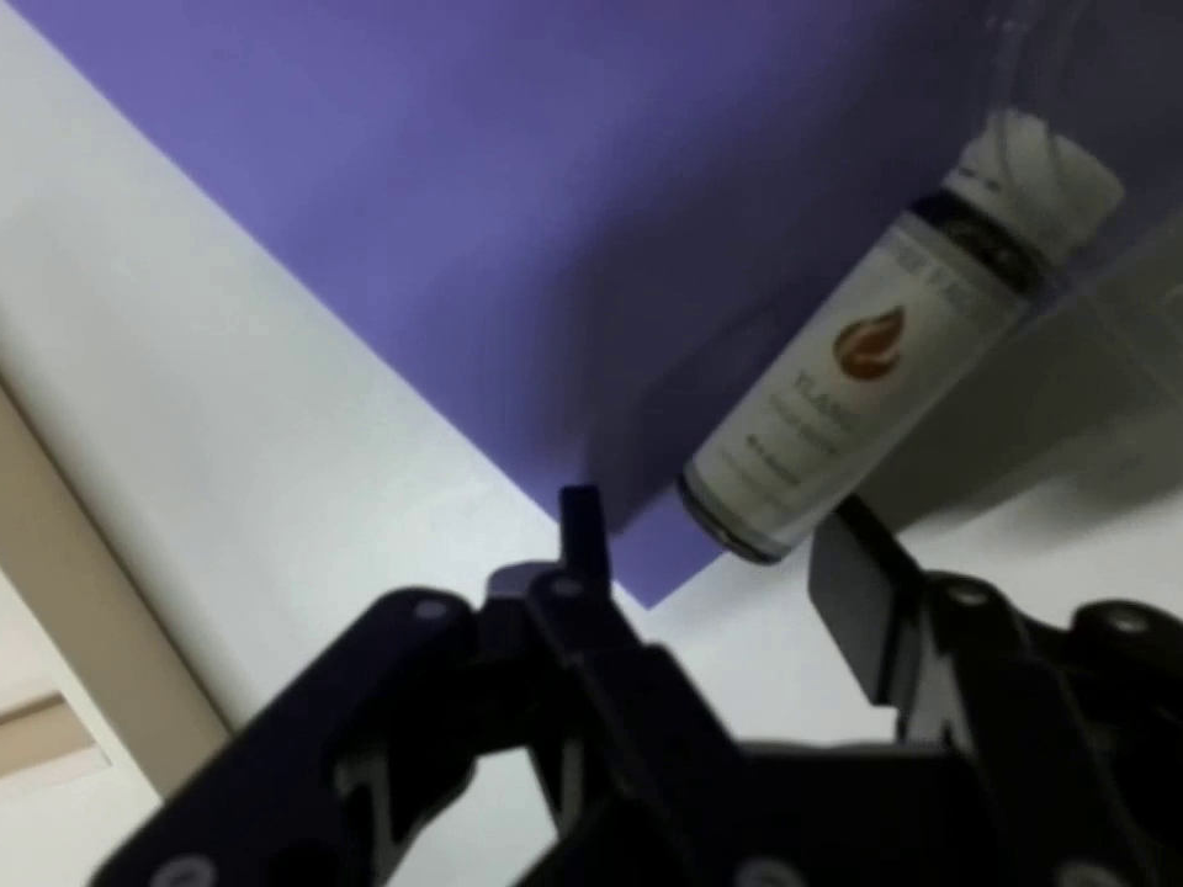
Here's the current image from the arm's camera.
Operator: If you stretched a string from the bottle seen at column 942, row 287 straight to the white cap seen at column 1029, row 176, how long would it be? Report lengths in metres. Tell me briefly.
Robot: Just about 0.025 m.
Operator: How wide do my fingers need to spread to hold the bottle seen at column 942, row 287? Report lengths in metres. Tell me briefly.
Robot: 0.023 m, roughly.
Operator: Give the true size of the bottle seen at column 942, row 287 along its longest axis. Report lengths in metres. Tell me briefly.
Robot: I'd put the bottle seen at column 942, row 287 at 0.083 m.
